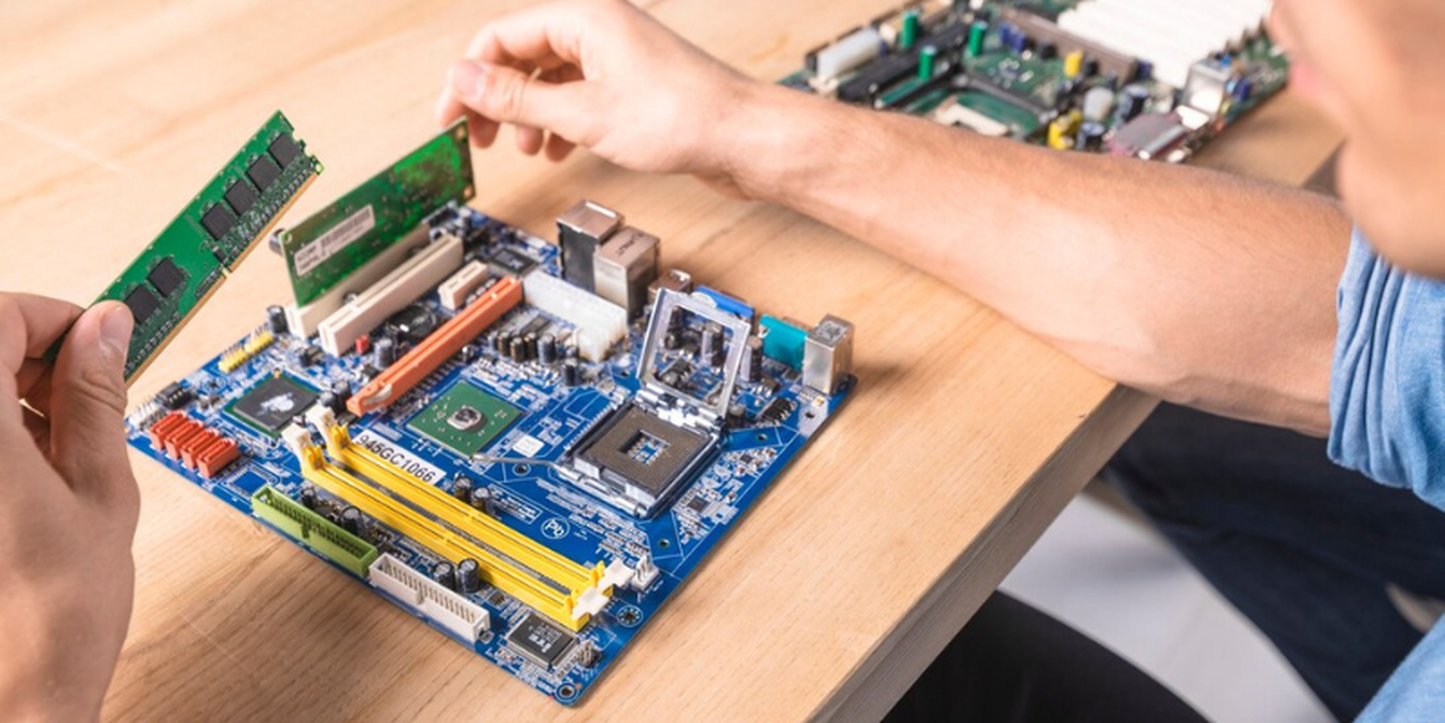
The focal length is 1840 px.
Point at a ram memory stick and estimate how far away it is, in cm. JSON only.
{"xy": [208, 239], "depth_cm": 71.5}
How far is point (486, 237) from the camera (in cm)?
82.2
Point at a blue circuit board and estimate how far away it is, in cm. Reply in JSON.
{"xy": [521, 463], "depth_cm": 71.3}
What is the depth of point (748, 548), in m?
0.69
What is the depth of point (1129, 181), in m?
0.80
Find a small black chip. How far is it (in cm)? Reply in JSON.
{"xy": [273, 403], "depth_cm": 72.7}
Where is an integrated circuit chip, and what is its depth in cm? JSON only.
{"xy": [465, 418], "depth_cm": 72.8}
